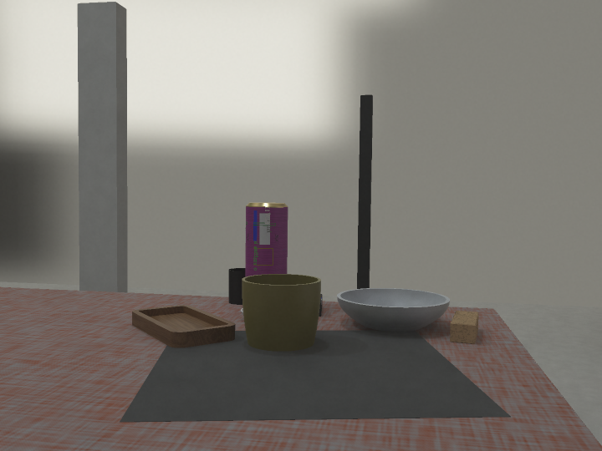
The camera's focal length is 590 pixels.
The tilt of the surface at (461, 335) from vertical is 0°.
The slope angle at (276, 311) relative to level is 86°.
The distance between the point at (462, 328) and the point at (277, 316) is 188 millimeters.
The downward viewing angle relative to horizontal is 3°.
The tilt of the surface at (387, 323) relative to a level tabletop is 41°.
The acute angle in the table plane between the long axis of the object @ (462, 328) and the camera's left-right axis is 71°.
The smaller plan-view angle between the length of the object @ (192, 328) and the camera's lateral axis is 55°.
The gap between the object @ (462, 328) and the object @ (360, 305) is 9 millimeters.
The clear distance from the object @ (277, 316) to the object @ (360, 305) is 50 millimeters.
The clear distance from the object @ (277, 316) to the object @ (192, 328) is 12 millimeters.
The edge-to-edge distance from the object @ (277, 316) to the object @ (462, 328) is 132 millimeters.
